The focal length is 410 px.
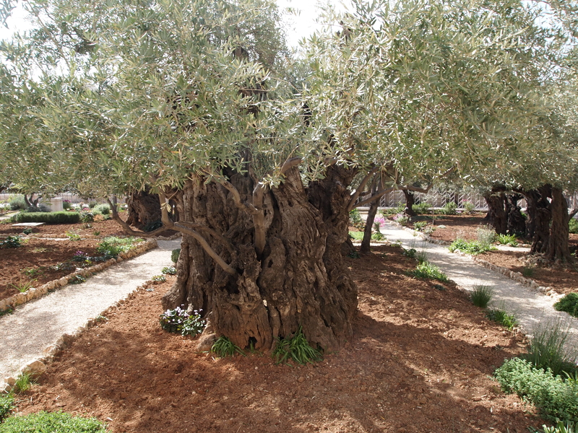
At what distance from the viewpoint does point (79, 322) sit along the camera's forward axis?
5.73m

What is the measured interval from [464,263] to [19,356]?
10.1m

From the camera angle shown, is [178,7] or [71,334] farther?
[71,334]

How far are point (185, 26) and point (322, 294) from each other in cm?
316

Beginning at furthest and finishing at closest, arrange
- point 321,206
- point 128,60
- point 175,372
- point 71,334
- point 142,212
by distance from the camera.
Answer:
point 142,212 > point 321,206 > point 71,334 > point 175,372 > point 128,60

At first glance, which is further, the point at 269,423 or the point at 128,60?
the point at 269,423

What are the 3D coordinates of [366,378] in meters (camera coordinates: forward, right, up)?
(4.09, 0.78, -1.63)

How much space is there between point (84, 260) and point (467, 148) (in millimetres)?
9112

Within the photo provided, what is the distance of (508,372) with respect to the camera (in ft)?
13.3

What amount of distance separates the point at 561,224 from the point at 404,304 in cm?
610

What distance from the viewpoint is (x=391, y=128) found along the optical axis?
3203 mm

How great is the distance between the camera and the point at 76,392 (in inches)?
153

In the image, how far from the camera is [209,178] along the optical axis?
3.22 meters

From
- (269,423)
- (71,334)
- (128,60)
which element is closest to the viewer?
(128,60)

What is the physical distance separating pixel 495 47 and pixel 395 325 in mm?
3768

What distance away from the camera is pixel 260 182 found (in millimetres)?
3721

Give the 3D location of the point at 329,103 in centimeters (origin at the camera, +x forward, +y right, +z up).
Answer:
(319, 32, 89)

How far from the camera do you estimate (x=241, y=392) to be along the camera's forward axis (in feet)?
12.6

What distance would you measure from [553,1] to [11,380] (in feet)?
20.0

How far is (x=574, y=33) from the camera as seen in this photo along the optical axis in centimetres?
370

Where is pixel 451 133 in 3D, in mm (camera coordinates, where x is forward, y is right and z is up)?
(3016, 1205, 620)

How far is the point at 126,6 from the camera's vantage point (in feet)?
11.4

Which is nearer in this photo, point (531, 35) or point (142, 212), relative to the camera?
point (531, 35)
